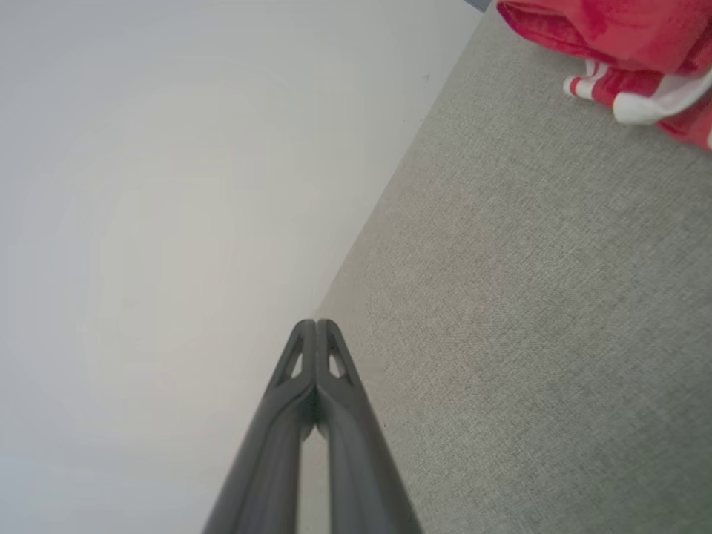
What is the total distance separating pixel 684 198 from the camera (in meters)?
0.143

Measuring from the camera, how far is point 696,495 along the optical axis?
111mm

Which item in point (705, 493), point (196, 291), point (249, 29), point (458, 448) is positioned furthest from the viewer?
point (196, 291)

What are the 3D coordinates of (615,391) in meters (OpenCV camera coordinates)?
(0.095, 0.046, 0.140)

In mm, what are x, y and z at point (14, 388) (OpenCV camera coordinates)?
(-611, 215, 561)

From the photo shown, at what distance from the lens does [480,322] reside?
0.678ft

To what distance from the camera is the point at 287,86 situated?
1.791 ft

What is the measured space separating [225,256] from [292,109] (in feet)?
0.886

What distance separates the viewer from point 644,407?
13.1 cm

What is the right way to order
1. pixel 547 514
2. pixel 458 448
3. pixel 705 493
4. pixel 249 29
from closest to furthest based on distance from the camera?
pixel 705 493 < pixel 547 514 < pixel 458 448 < pixel 249 29

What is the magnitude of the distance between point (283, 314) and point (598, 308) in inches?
24.72

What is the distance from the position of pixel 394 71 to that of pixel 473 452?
0.540 m

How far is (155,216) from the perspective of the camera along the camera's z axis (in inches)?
22.59

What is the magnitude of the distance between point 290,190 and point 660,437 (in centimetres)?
56.8

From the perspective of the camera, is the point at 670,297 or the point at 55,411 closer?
the point at 670,297

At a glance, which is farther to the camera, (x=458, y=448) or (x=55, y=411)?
(x=55, y=411)

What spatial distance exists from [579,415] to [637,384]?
24mm

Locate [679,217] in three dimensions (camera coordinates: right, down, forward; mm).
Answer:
(115, -17, 142)

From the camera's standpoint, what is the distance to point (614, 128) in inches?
6.97

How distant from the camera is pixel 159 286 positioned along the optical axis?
0.622 meters

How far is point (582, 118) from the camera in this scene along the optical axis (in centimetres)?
19.7

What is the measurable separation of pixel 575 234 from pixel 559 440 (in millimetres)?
89

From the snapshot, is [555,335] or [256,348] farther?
[256,348]
